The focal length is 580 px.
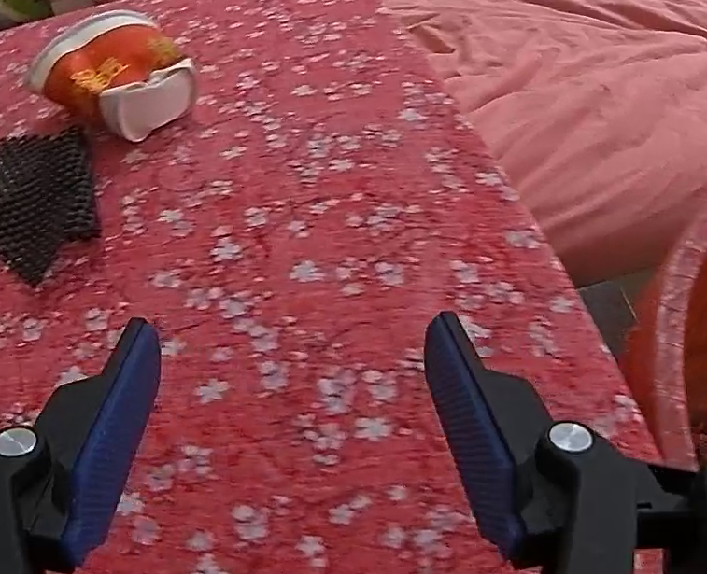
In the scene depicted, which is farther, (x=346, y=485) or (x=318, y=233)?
(x=318, y=233)

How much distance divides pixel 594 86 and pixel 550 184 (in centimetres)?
21.2

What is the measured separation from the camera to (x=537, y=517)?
7.2cm

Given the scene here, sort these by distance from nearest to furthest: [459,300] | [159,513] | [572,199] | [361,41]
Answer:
1. [159,513]
2. [459,300]
3. [361,41]
4. [572,199]

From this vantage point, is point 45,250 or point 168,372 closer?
point 168,372

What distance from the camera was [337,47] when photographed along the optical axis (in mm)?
333

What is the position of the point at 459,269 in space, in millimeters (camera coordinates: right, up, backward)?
(41, 6, -218)

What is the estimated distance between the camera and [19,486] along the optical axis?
6.7 cm

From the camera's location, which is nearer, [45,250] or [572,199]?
[45,250]

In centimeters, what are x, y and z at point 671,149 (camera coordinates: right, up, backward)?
(40.0, 15.2, -62.5)

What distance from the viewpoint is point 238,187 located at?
25.3 cm

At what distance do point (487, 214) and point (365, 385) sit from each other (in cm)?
9.3

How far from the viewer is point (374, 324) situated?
0.203 metres

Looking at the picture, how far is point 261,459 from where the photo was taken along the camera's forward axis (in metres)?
0.172

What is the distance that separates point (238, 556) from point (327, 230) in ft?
0.435

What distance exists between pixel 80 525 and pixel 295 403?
119 millimetres

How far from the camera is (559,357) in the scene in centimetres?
19.0

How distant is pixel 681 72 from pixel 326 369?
2.714 feet

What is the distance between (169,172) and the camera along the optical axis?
262 millimetres

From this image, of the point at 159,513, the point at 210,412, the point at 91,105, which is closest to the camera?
the point at 159,513

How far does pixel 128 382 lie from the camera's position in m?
0.097

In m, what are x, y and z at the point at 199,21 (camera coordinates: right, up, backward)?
(-0.110, 0.190, -0.373)

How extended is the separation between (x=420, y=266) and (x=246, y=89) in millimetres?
160
